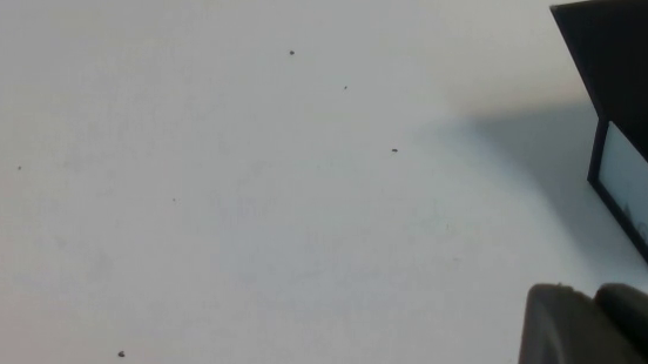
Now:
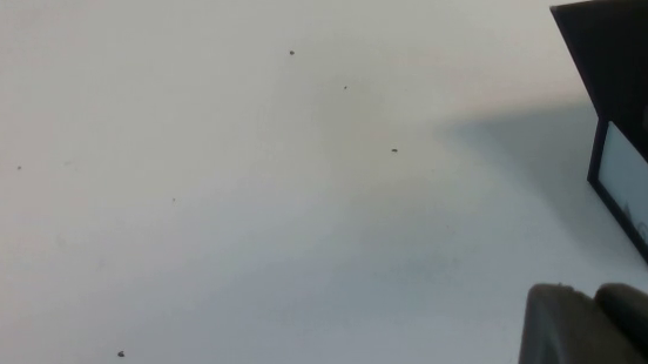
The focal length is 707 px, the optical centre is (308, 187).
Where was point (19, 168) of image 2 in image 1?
[19, 169]
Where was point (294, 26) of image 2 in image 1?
[294, 27]
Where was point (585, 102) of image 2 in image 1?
[585, 102]
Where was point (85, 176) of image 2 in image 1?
[84, 177]
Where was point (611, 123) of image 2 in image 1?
[611, 123]
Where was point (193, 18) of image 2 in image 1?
[193, 19]
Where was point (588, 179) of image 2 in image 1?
[588, 179]
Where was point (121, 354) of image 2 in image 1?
[121, 354]
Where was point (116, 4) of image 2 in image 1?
[117, 5]
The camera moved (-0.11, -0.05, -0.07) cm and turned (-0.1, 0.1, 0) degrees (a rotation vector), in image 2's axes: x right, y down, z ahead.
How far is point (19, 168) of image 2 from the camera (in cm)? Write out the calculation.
Match in image 1: (19, 169)
Lens distortion: small
With the camera's turn undone = (19, 169) rotated by (0.1, -0.1, 0) degrees = (18, 168)
Parallax in x = 18 − 19 = -1 px, too small to triangulate
Estimated depth ≈ 44.6 cm
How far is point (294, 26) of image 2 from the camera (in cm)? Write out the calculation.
Match in image 1: (294, 27)
Lens distortion: small
With the camera's turn undone = (294, 27) rotated by (0.1, -0.1, 0) degrees = (293, 26)
Parallax in x = 293 − 294 = -1 px, too small to triangulate
Estimated depth ≈ 53.7 cm
